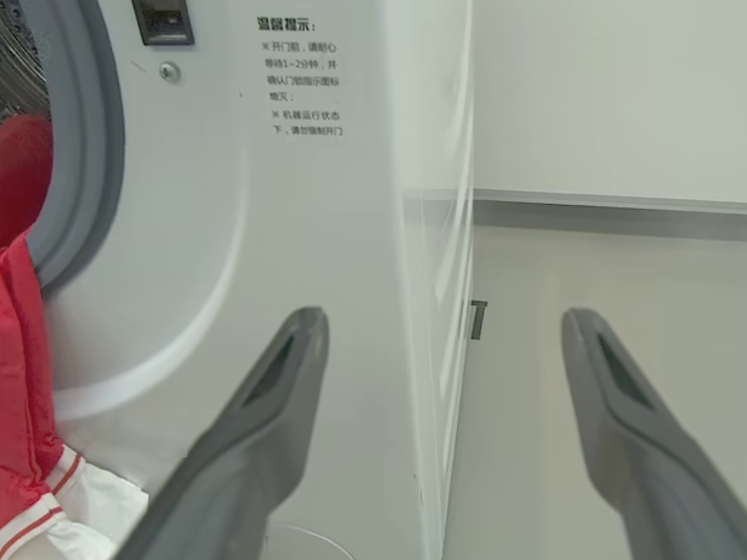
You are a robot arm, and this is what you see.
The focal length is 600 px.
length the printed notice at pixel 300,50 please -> I'd guess 44 millimeters.
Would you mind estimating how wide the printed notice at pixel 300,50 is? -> Just about 31 millimeters.
